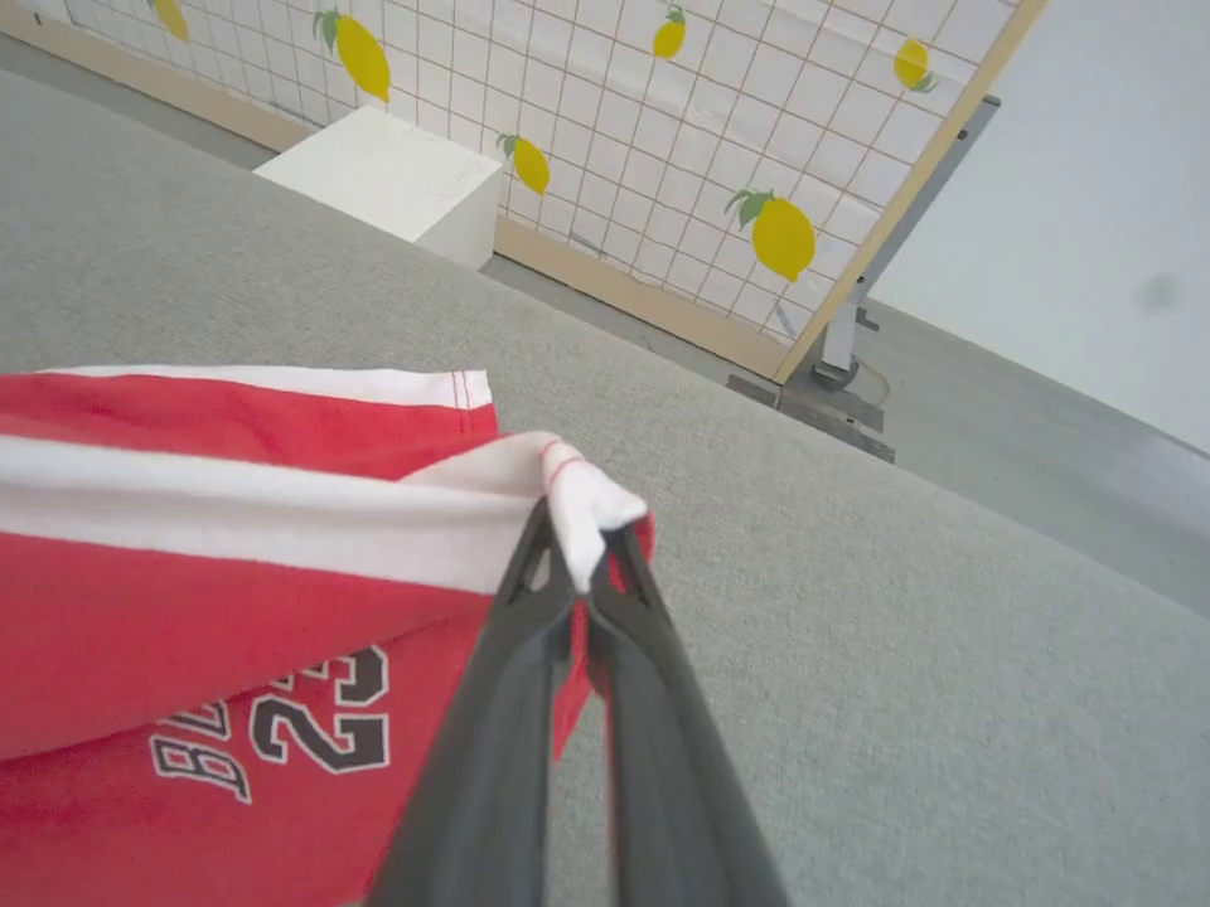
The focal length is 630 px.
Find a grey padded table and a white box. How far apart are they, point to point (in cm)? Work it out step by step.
Grey padded table: at (882, 656), depth: about 25.9 cm
White box: at (385, 178), depth: about 75.9 cm
Difference in the image plane: about 54.4 cm
Depth difference = 75.9 - 25.9 = 50.0 cm
Distance = sqrt(difference in the image plane^2 + depth difference^2) = sqrt(54.4^2 + 50.0^2) = 73.9 cm
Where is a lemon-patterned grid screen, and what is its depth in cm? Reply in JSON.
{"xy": [630, 115], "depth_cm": 71.0}
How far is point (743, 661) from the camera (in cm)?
24.3
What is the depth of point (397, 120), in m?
0.842
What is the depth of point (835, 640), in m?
0.259
